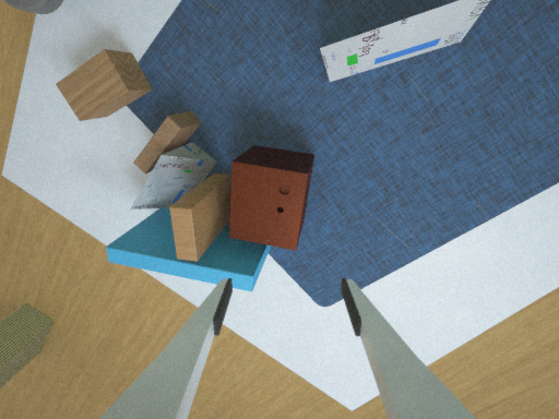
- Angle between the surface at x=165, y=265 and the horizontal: 1 deg
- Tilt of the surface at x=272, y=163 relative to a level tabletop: 89 deg
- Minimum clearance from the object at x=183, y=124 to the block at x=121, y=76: 4.8 cm
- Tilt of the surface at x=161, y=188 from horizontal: 62 deg
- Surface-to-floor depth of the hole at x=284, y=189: 0.4 cm
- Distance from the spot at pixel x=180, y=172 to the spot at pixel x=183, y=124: 5.6 cm
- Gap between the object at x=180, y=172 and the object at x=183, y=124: 0.6 cm
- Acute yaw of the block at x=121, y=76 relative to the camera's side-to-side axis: 25 deg
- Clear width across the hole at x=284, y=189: 1.1 cm
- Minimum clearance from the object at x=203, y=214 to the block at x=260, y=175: 2.3 cm
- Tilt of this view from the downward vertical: 26 deg
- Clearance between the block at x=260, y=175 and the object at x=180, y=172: 4.6 cm
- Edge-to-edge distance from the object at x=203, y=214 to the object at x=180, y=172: 0.6 cm
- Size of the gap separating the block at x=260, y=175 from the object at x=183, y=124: 6.7 cm
